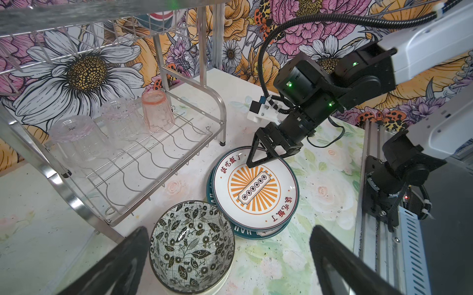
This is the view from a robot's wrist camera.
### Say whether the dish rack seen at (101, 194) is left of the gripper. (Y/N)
Y

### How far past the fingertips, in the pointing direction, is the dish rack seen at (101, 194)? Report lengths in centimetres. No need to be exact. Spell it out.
Twenty-two centimetres

